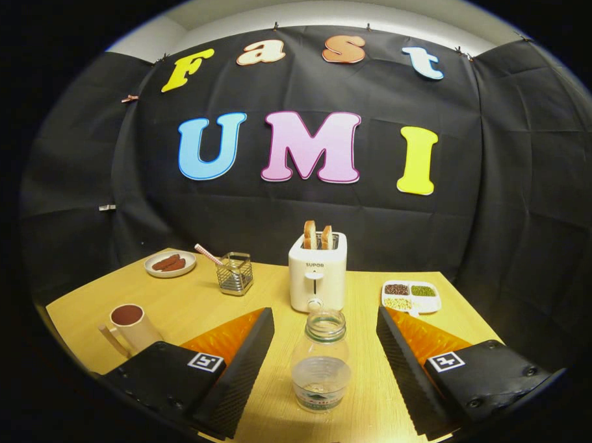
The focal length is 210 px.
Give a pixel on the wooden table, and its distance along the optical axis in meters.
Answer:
(193,301), 0.460 meters

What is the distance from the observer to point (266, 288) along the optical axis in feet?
1.807

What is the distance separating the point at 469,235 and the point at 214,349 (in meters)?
0.943

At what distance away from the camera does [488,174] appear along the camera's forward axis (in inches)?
22.37

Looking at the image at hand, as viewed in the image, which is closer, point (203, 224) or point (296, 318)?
point (296, 318)

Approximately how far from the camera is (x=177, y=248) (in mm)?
912

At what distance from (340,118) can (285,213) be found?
441 millimetres

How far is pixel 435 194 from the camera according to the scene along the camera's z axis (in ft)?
2.154

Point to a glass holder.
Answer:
(234, 274)

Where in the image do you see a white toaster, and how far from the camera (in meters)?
(317, 279), 0.391 meters

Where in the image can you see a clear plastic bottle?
[321,360]

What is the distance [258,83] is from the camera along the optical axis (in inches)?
27.41

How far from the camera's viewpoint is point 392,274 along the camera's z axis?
60.4 centimetres

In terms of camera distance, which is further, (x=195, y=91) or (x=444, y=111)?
(x=195, y=91)

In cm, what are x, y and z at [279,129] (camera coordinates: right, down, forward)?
(-7.2, -38.5, 71.1)

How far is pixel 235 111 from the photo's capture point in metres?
0.731

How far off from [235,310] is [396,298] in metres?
0.385

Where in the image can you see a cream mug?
[130,329]

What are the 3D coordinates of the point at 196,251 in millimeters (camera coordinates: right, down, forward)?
(-451, 151, 877)

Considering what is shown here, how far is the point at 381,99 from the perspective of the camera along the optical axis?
2.062 feet

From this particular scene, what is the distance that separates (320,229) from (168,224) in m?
0.714

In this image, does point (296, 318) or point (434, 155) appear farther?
point (434, 155)
